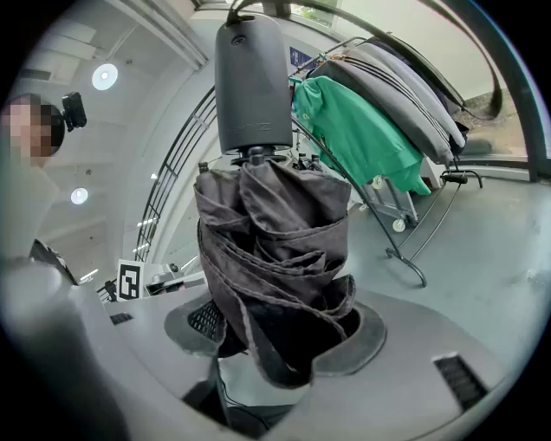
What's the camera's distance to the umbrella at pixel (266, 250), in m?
Around 0.069 m.

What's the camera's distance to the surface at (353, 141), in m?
Around 0.529 m.

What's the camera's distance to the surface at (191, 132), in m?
Around 2.177 m.

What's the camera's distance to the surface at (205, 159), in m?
Around 2.125 m.

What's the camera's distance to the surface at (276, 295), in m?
Around 0.066 m.

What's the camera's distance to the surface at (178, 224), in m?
Around 2.659 m.

